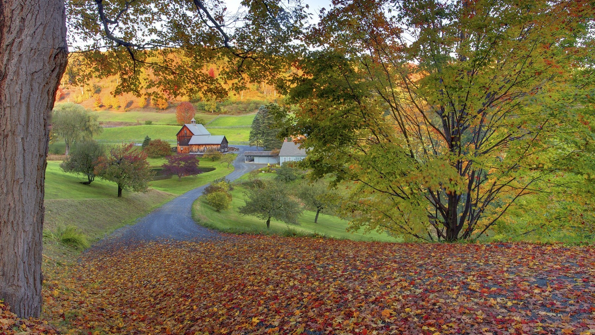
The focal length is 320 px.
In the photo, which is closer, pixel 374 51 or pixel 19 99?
pixel 19 99

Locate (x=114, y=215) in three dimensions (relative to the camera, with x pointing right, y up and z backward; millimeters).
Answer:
(-13371, -3526, -23122)

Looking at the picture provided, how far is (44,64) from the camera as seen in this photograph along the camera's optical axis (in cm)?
365

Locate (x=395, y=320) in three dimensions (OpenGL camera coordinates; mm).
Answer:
(1193, -1858, -3845)

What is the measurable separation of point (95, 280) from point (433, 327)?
28.9ft

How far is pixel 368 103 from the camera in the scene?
8.75 metres

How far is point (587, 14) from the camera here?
808cm

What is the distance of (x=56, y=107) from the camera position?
55.0 meters

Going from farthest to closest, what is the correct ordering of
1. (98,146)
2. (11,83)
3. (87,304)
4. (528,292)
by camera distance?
1. (98,146)
2. (87,304)
3. (528,292)
4. (11,83)

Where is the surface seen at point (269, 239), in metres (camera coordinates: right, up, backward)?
(-1.07, -2.72, -12.04)

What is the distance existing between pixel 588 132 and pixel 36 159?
9.37 metres

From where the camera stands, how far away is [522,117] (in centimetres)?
741

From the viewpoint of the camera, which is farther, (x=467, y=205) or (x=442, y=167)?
(x=467, y=205)

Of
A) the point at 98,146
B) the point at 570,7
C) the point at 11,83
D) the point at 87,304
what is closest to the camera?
the point at 11,83

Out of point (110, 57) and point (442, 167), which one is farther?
point (110, 57)

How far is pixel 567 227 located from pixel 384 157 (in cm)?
527

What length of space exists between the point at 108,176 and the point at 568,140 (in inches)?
1204

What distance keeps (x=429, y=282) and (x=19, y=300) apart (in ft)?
17.7

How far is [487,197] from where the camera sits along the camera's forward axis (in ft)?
31.1

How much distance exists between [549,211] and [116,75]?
1395 cm

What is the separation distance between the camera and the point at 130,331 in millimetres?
4993

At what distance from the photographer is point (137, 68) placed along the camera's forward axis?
955cm

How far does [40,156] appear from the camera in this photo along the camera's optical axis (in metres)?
3.79
